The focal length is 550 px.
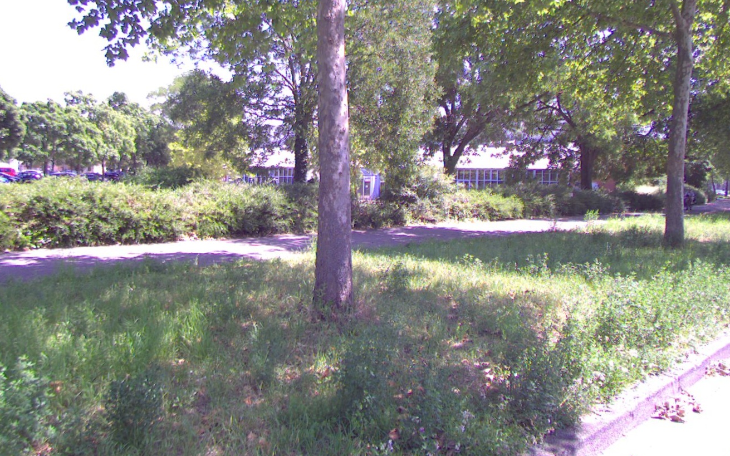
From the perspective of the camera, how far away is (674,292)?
23.2ft

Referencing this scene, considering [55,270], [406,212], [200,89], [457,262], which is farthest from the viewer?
[406,212]

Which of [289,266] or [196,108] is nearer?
[289,266]

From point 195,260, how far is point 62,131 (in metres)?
48.0

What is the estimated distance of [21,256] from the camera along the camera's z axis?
357 inches

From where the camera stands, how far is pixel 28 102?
48.4 meters

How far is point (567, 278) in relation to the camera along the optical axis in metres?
8.18

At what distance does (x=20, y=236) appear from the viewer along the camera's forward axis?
9.83 meters

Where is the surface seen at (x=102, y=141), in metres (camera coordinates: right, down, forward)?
(-32.47, -10.26, 64.86)

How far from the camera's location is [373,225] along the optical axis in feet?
56.8

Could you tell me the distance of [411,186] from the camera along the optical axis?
2056cm

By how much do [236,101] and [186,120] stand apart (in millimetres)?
5257

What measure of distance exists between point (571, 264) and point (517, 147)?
126ft

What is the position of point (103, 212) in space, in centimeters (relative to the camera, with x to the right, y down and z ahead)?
(-538, -28, 1087)

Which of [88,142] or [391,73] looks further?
[88,142]

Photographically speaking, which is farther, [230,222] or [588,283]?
[230,222]

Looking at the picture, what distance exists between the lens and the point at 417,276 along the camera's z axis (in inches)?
315

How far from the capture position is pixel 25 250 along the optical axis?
32.3 feet

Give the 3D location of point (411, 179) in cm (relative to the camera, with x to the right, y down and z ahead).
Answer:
(144, -149, 1785)

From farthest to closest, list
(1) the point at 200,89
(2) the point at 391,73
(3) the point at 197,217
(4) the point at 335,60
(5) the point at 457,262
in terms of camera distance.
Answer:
(1) the point at 200,89, (2) the point at 391,73, (3) the point at 197,217, (5) the point at 457,262, (4) the point at 335,60

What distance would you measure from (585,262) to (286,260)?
4.71 metres

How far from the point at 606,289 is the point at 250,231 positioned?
874 cm

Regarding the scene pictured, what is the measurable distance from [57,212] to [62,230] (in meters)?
0.36
